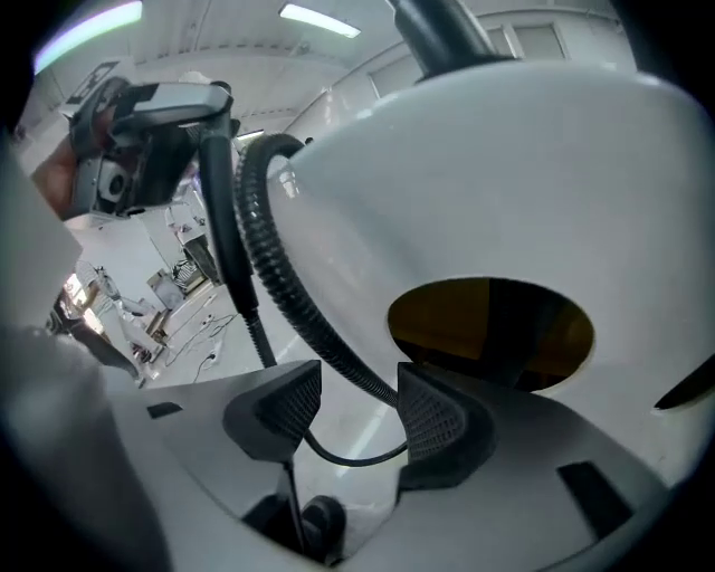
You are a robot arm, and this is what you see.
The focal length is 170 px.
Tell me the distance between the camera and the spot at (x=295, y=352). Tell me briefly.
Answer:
Depth: 78.3 cm.
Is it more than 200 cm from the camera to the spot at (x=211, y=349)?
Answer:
no
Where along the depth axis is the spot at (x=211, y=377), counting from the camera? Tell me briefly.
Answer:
It's 77.5 cm away.
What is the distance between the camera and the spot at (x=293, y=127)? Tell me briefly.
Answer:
About 352.6 cm.
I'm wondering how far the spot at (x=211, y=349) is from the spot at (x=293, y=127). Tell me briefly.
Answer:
Roughly 539.0 cm.
